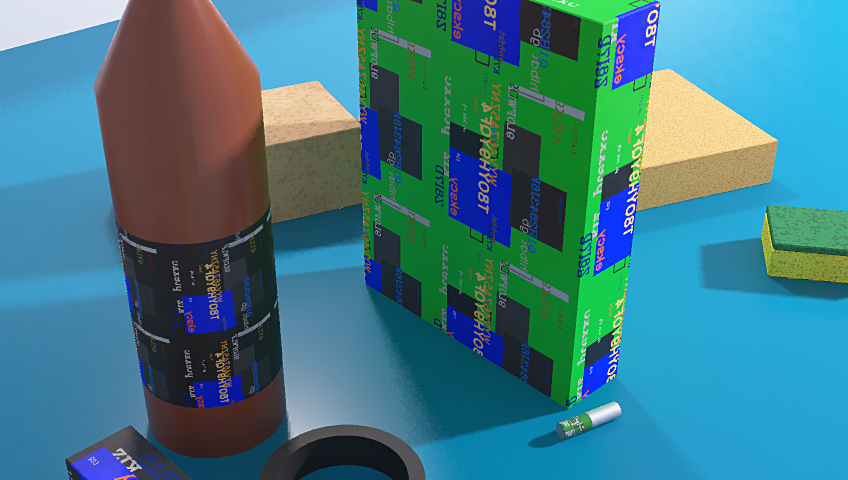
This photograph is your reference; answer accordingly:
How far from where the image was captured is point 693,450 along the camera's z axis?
2.280ft

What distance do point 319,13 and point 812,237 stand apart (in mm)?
706

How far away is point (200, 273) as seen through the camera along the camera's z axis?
0.618 meters

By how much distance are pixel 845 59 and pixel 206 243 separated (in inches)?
34.49

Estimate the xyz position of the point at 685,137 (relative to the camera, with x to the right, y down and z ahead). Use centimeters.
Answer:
(22.7, -8.9, 97.3)

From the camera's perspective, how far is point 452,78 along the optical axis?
692mm

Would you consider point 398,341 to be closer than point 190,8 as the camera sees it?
No

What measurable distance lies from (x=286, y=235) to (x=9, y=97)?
41.0cm

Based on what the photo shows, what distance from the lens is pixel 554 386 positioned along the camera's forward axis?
2.391 ft

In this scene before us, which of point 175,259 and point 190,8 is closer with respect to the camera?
point 190,8

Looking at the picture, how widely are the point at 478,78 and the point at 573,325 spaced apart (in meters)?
0.163

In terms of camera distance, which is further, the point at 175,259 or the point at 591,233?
the point at 591,233

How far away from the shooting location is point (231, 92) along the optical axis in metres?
0.579

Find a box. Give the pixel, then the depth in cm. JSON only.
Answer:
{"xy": [507, 173], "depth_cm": 68.7}

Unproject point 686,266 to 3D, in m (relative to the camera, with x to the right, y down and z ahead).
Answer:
(0.205, 0.021, 0.874)

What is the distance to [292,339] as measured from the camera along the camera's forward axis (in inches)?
31.16

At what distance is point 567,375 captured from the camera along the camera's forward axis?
715 millimetres

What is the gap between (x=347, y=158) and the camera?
928 millimetres
